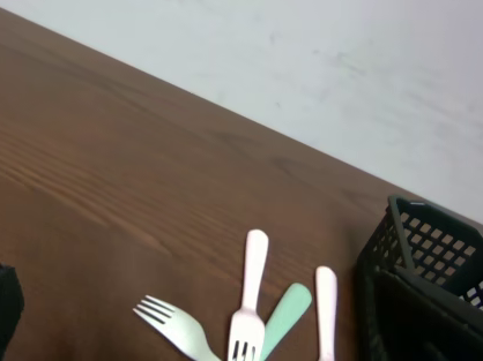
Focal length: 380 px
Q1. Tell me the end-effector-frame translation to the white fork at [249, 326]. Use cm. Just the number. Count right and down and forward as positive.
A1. [4.5, 18.5, 13.8]

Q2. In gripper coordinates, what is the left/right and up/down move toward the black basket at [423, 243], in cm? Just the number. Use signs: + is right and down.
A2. [23.7, 18.1]

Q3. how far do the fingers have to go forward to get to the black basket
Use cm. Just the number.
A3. 23.4

